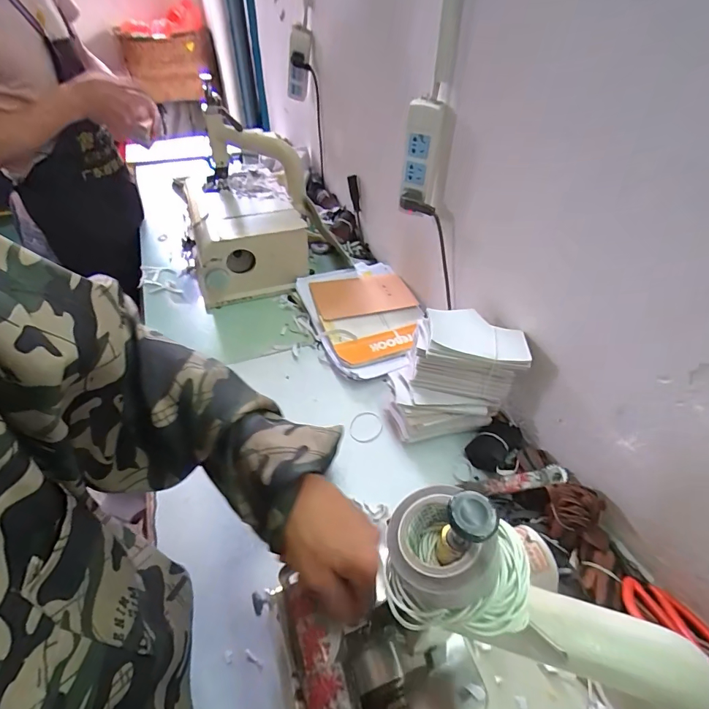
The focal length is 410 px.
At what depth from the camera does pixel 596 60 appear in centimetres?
32.9

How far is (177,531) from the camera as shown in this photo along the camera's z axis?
54.3cm

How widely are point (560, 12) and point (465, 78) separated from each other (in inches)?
12.77

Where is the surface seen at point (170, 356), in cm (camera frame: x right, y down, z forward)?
(-16.2, 0.2, 36.1)

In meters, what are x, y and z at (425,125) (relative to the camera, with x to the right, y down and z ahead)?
(0.106, -0.344, 0.614)

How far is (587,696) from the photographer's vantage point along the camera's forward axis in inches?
12.40

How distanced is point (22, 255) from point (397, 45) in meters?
0.665

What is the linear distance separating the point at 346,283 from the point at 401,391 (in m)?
0.347

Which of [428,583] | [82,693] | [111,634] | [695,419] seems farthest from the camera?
[695,419]

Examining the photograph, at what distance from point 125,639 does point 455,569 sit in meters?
0.273

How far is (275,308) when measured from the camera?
34.79 inches

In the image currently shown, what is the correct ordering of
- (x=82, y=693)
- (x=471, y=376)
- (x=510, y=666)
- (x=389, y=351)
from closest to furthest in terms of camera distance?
(x=82, y=693) < (x=510, y=666) < (x=471, y=376) < (x=389, y=351)

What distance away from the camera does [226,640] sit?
1.494 feet

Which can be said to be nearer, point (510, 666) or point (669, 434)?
point (510, 666)

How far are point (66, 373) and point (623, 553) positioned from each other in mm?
602

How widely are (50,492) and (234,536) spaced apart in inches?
10.95

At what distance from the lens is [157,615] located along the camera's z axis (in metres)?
0.368

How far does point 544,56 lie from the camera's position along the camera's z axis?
32.5 cm

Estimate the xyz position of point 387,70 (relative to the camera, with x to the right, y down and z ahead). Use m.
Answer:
(0.062, -0.527, 0.759)

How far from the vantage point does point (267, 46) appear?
143.3cm

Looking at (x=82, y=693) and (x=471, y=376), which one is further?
(x=471, y=376)

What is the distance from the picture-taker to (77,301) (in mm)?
293

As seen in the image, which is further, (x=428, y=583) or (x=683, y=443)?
(x=683, y=443)
